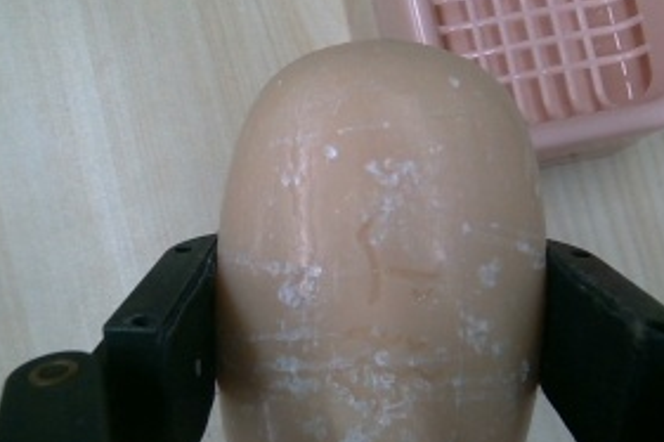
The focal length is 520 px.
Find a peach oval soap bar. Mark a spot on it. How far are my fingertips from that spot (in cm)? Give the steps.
Where the fingertips would meet: at (363, 261), depth ≈ 11.2 cm
Peach oval soap bar: at (383, 242), depth ≈ 7.0 cm
Ahead = object depth - fingertip depth = 7.0 - 11.2 = -4.2 cm
Right of the fingertips ≈ 0.0 cm
Down from the fingertips ≈ -0.5 cm
Straight-line distance = √(ahead² + right² + down²) = √((-4.2)² + 0.0² + (-0.5)²) = 4.2 cm
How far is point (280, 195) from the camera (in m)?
0.073
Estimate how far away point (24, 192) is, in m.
0.174
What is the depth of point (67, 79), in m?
0.177
